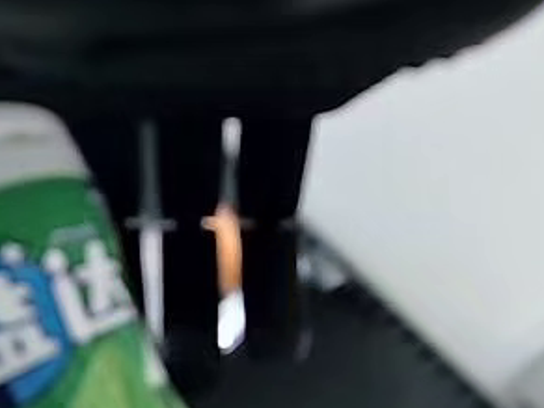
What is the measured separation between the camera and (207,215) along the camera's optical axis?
11.5 cm

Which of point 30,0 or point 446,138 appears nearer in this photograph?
point 30,0

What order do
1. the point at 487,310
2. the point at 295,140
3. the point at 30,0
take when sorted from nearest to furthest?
the point at 30,0 < the point at 295,140 < the point at 487,310

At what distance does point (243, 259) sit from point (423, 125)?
57.0cm

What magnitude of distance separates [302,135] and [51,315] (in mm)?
59

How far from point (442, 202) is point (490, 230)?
0.06 meters

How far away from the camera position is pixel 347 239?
668 millimetres

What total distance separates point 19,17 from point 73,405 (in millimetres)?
50

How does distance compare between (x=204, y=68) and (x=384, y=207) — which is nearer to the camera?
(x=204, y=68)

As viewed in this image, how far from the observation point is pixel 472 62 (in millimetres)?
647

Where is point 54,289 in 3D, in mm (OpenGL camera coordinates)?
(-30, -12, -74)

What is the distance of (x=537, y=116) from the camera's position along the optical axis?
2.087 feet

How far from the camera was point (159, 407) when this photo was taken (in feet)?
0.27

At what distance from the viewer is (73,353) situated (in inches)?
2.91

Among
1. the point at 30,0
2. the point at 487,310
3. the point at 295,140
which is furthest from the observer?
the point at 487,310

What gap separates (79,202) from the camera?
0.08 metres

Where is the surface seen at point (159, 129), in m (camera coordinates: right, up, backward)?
(-0.020, 0.013, -0.096)

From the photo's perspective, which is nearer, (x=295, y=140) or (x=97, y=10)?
(x=97, y=10)

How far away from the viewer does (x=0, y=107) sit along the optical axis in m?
0.08

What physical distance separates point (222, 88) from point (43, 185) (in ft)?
0.10

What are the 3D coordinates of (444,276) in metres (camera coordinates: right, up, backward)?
(0.182, -0.081, -0.650)

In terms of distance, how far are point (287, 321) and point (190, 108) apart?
5.1 cm

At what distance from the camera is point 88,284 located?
7.8 centimetres
